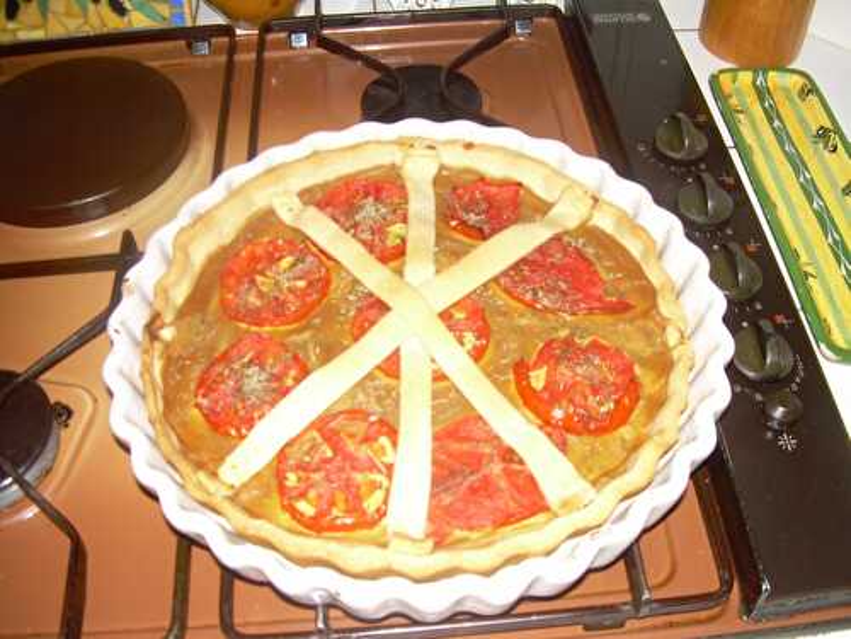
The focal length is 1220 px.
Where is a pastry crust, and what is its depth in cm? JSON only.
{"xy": [417, 345], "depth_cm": 59.6}
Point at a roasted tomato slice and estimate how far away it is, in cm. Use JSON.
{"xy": [453, 319], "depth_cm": 61.3}
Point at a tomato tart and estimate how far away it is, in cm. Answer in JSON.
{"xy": [412, 358], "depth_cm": 59.2}
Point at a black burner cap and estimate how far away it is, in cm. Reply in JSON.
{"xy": [419, 96], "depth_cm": 74.3}
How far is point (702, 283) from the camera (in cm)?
61.8
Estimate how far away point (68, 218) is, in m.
0.683
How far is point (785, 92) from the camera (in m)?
0.727
